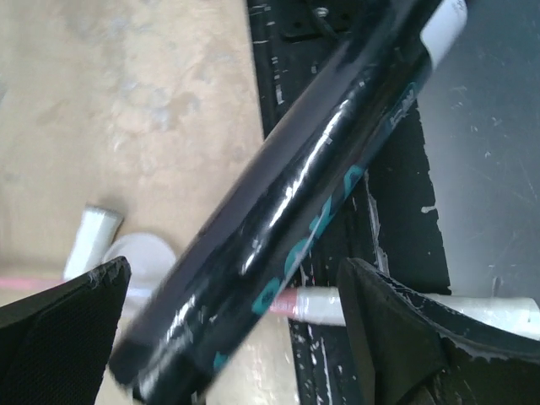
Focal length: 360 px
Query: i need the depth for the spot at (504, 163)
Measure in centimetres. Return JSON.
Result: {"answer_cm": 28.5}
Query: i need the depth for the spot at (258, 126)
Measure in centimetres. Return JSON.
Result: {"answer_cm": 31.2}
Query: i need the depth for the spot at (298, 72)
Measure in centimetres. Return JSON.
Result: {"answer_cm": 31.2}
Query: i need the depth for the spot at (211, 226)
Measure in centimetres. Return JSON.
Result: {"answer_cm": 22.2}
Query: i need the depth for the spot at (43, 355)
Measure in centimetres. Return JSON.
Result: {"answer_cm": 8.6}
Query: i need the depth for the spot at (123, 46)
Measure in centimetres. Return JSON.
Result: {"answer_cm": 33.1}
